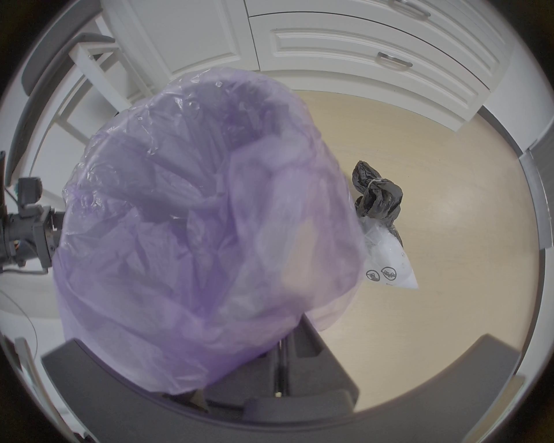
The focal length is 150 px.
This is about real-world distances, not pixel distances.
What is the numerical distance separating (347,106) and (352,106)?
1.9 centimetres

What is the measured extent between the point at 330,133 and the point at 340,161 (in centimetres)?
9.3

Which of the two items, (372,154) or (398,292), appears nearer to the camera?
(398,292)

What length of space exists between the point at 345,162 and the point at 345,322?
33.5 cm

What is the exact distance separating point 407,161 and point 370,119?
0.549 feet

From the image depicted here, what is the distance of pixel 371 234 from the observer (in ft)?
0.688

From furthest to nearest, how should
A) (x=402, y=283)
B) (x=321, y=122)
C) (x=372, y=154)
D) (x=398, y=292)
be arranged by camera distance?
(x=321, y=122) > (x=372, y=154) > (x=398, y=292) > (x=402, y=283)

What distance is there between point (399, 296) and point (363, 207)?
0.202m

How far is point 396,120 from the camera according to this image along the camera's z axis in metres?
0.339

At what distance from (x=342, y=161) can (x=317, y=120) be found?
0.517 ft

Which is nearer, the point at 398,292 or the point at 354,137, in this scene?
the point at 398,292

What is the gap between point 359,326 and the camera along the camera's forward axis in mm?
222

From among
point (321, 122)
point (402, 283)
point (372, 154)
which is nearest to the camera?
point (402, 283)

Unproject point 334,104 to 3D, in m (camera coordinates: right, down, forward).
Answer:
(0.181, -0.367, 0.376)

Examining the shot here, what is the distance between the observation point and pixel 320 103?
1.254 ft

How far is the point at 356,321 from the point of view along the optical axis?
8.87 inches

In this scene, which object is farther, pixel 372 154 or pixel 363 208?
pixel 372 154

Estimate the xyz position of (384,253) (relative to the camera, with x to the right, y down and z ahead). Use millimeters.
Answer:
(160, 47, 190)

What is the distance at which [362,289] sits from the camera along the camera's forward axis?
241 mm

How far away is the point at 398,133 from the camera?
0.324m

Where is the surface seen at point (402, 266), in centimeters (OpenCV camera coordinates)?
(18.2, 6.4, 17.2)

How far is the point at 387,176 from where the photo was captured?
0.965 feet

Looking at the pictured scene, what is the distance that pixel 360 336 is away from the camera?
0.707ft
